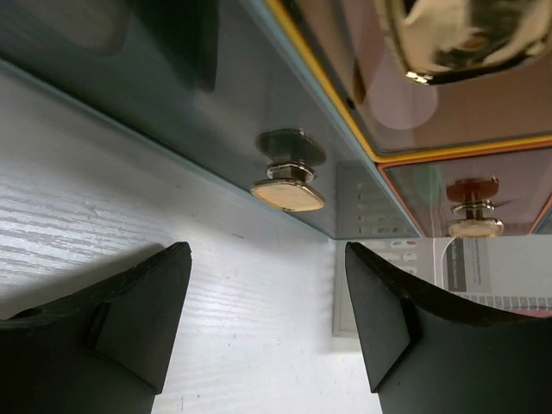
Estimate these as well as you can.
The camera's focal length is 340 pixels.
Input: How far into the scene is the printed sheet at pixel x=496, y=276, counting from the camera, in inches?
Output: Approximately 14.7 inches
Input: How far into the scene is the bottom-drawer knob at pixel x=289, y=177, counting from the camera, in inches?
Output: Approximately 5.8 inches
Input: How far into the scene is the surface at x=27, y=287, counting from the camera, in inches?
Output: Approximately 3.9 inches
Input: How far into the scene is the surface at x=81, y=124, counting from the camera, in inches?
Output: Approximately 4.6 inches
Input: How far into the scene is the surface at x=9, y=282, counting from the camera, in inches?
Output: Approximately 3.8 inches
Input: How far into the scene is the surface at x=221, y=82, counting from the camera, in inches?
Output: Approximately 3.7 inches
